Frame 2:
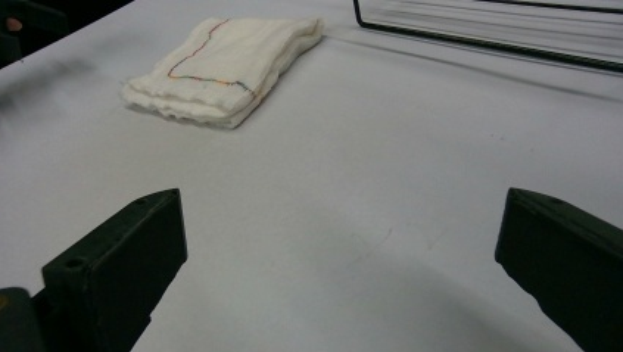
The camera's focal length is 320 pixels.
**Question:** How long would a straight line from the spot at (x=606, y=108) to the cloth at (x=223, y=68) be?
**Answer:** approx. 9.8 in

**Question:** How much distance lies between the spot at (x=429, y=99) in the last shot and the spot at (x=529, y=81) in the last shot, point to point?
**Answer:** approx. 2.3 in

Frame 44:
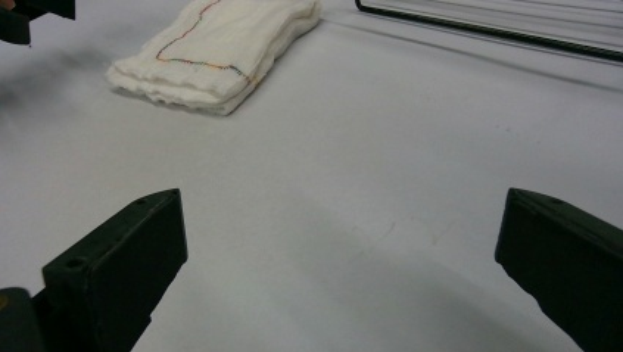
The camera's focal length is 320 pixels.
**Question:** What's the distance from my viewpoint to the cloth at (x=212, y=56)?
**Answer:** approx. 9.6 in

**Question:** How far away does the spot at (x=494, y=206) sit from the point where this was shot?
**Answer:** approx. 5.5 in

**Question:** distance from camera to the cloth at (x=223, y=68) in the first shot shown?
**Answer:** approx. 10.2 in

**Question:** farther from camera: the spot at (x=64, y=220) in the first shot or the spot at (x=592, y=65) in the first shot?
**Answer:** the spot at (x=64, y=220) in the first shot

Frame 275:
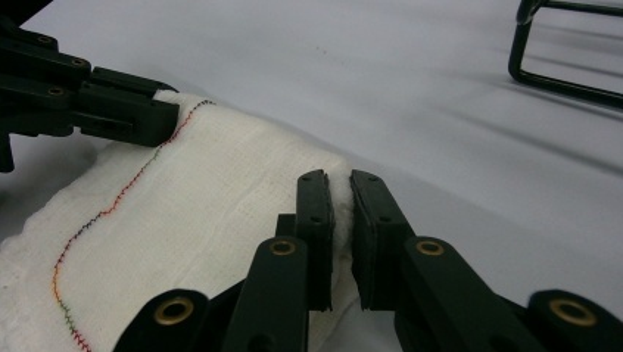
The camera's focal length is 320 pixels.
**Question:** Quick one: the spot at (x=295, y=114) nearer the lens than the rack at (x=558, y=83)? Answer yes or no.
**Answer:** no

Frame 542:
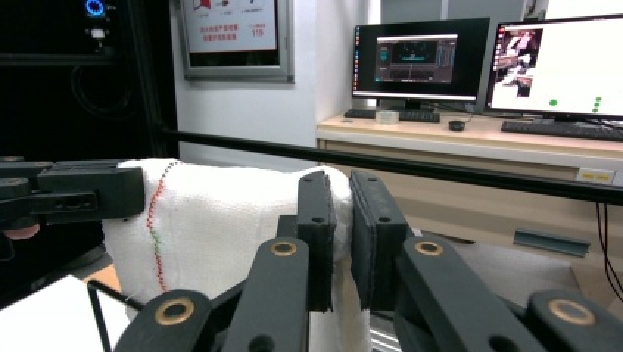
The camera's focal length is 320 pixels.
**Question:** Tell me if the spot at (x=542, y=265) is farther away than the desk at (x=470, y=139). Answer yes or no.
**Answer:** yes

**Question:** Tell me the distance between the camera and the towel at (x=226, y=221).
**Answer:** approx. 5.8 in

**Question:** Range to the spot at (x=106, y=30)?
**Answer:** approx. 51.8 in

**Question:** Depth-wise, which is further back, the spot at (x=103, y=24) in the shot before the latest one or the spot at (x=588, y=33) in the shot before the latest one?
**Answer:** the spot at (x=103, y=24) in the shot before the latest one

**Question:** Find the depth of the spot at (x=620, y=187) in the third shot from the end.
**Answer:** approx. 5.2 in

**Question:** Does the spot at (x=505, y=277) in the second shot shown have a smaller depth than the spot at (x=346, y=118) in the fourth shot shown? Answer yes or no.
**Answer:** yes

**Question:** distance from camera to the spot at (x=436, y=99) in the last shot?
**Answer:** approx. 60.8 in

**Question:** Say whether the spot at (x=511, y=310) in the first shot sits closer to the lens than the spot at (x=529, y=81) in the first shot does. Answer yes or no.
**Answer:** yes

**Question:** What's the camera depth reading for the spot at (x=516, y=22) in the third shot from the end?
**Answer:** approx. 8.5 in

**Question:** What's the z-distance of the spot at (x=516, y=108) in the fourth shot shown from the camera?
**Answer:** approx. 53.3 in

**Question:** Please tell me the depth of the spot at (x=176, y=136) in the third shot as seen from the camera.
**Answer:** approx. 5.9 in

